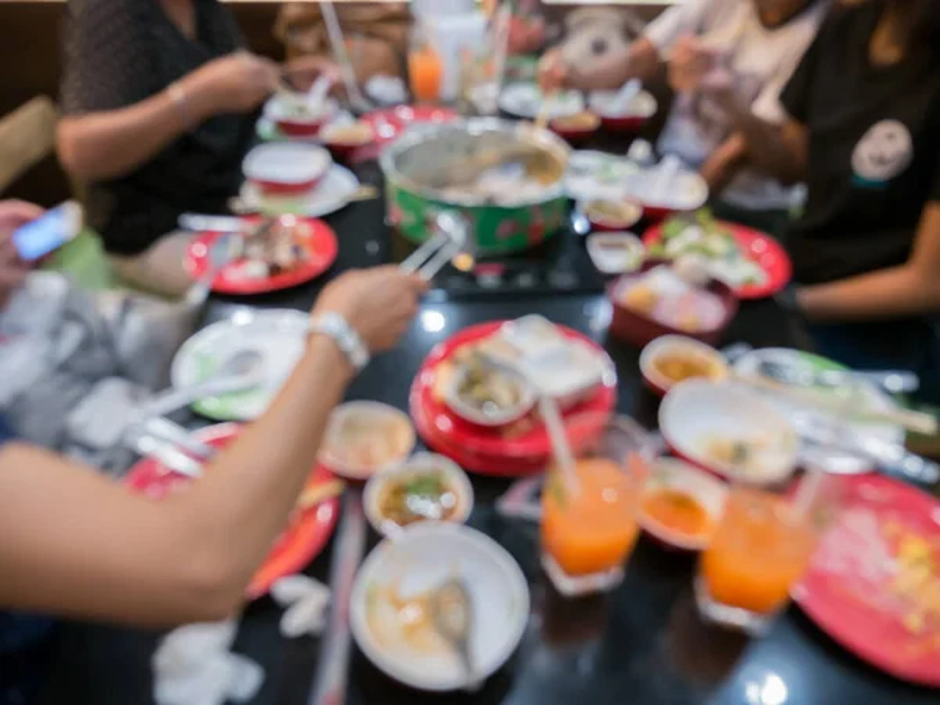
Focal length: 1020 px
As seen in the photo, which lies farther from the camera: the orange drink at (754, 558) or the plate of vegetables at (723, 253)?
The plate of vegetables
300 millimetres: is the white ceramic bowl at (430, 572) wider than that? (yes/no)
No
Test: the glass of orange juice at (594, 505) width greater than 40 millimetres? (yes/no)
Yes
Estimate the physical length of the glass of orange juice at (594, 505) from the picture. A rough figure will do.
159 millimetres
